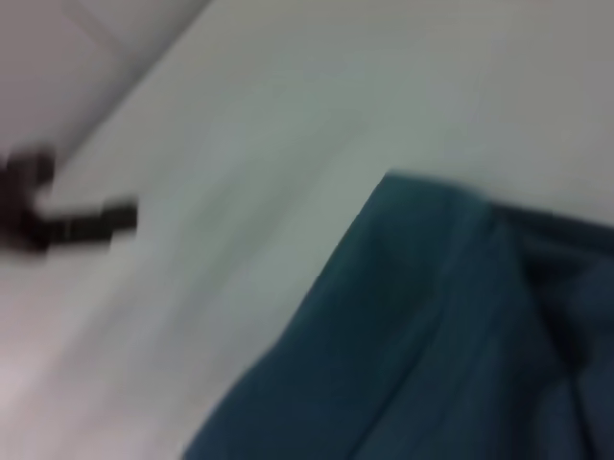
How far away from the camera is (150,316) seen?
44.1cm

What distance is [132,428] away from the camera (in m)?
0.39

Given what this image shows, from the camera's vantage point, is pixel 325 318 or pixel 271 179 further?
pixel 271 179

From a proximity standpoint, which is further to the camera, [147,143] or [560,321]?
[147,143]

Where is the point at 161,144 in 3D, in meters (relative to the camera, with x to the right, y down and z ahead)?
(-0.148, -0.087, 0.572)

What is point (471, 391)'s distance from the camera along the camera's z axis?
283 mm

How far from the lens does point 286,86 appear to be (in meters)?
0.51

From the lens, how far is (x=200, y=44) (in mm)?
645

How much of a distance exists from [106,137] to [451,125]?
1.348ft

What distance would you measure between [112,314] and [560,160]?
0.34 meters

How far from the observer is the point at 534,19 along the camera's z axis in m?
0.40

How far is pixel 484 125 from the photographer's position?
1.213 ft

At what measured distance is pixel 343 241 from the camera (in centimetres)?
37.5

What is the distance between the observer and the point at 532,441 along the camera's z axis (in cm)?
25.9

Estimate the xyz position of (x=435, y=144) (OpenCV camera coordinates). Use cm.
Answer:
(8.0, -5.8, 38.2)

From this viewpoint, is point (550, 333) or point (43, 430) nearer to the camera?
point (550, 333)

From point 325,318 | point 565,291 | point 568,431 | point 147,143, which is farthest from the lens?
point 147,143

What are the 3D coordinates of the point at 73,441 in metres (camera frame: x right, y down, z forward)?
(-0.167, 0.146, 0.410)

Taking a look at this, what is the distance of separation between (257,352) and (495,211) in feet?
0.55

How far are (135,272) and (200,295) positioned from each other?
0.09 m

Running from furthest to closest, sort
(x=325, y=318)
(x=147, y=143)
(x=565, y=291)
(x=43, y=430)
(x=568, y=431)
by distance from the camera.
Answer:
(x=147, y=143), (x=43, y=430), (x=325, y=318), (x=565, y=291), (x=568, y=431)

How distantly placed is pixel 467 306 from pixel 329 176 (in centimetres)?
15.4

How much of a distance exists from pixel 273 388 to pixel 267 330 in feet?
0.14
